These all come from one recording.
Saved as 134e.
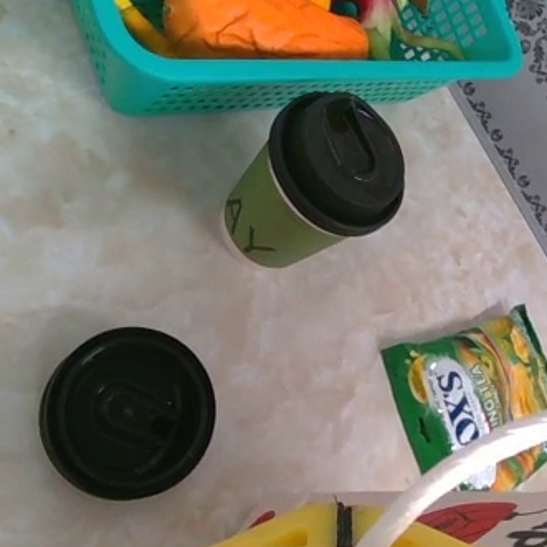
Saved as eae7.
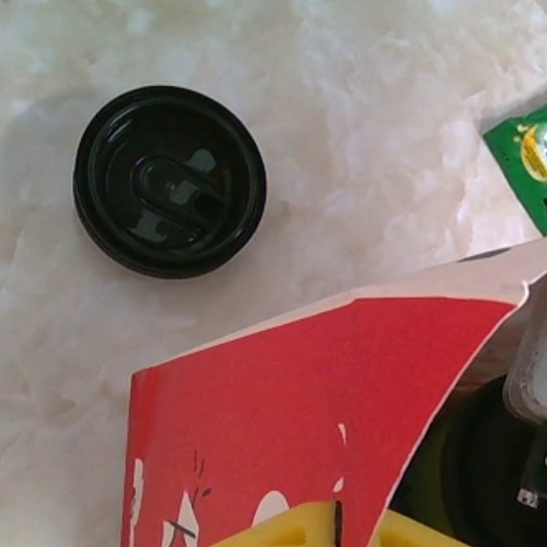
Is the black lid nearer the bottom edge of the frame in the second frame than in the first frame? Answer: no
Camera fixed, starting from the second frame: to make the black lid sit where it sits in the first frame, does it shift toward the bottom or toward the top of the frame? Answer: toward the bottom
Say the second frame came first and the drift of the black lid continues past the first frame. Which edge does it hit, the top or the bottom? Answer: the bottom
